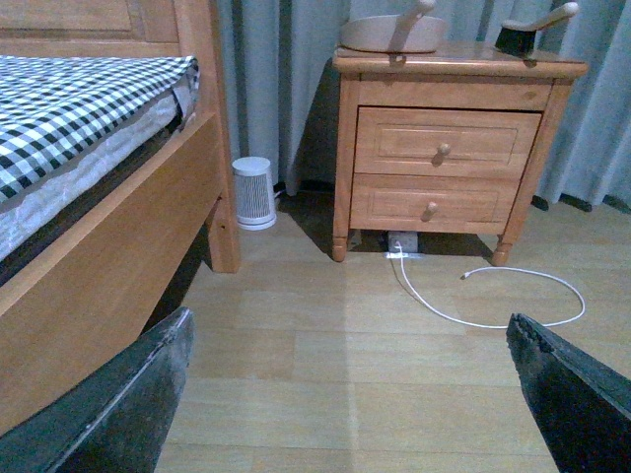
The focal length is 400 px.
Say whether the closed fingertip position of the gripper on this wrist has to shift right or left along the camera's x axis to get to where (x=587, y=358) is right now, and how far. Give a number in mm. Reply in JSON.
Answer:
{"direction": "right", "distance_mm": 48}

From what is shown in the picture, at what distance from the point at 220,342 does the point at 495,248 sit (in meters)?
0.714

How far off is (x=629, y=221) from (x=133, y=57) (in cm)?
146.8

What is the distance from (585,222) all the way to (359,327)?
2.949ft

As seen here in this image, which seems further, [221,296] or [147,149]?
[221,296]

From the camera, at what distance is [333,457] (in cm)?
60.3

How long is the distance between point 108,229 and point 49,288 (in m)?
0.100

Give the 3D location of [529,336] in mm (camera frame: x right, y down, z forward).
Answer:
(50, 22, 92)

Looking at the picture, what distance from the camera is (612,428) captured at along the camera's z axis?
2.74 inches

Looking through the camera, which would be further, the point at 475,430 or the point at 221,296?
the point at 221,296

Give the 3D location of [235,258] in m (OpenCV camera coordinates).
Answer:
(-0.194, 0.041, 0.953)

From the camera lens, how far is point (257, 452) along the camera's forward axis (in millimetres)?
610

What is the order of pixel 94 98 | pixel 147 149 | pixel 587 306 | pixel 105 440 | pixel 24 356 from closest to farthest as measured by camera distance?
1. pixel 105 440
2. pixel 24 356
3. pixel 94 98
4. pixel 147 149
5. pixel 587 306

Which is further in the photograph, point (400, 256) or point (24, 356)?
point (400, 256)

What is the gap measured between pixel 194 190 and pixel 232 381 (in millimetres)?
354

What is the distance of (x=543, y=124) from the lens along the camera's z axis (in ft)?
2.681

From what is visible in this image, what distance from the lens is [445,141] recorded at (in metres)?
0.845

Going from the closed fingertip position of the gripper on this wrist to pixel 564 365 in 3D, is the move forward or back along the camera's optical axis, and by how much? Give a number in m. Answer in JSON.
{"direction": "back", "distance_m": 0.022}

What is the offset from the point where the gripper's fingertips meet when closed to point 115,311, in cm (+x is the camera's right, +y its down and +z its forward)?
(-22.0, 5.3, 31.2)

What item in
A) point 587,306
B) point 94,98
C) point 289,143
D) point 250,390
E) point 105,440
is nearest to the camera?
point 105,440

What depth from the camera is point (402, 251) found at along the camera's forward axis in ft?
3.522

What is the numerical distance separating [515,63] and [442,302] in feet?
1.686

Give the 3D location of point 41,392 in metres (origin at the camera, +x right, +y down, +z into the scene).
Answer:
(-0.213, 0.118, 0.304)

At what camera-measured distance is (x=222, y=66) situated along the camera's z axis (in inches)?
30.73

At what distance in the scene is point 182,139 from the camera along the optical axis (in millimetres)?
610

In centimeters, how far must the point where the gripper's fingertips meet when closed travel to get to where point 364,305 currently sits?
81.3

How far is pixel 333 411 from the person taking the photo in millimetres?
672
